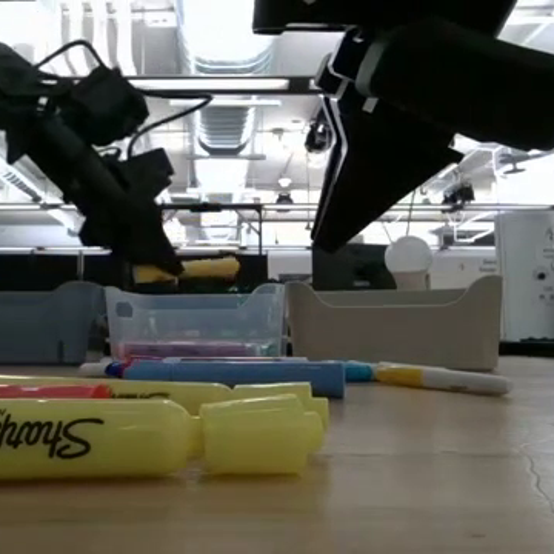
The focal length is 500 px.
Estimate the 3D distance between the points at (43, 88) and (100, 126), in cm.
6.5
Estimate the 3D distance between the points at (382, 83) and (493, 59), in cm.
3.1
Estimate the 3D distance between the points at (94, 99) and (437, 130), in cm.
40.2
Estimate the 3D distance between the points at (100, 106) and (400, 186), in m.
0.378
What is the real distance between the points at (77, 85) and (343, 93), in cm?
36.5
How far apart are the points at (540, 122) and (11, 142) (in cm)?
45.8
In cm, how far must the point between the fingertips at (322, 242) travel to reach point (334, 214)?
2.4
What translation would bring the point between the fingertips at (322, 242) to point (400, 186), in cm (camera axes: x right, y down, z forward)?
2.9, -2.3, -3.5
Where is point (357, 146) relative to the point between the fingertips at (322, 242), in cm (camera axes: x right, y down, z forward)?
0.6, -4.0, -4.3
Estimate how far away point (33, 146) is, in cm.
50.2
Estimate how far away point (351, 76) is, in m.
0.253
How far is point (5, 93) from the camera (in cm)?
47.4
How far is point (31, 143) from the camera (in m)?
0.501
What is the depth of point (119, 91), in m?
0.533
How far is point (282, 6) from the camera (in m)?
0.209
